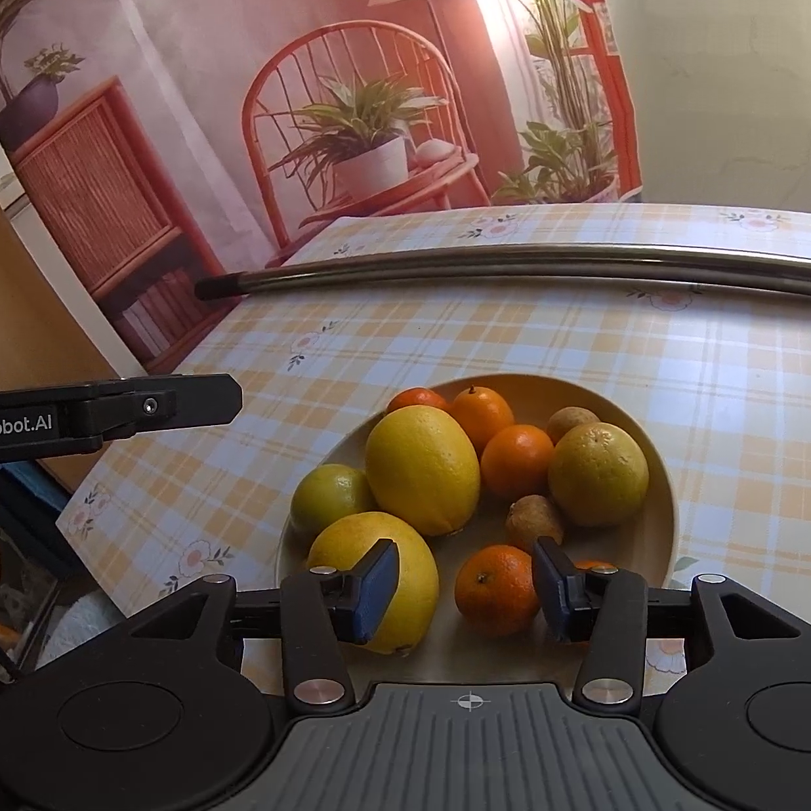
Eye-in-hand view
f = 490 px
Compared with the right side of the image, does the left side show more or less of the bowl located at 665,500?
Less
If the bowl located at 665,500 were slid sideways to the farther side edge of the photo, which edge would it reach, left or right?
Left
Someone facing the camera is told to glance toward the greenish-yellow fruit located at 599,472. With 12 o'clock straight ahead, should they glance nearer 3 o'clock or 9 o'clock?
9 o'clock
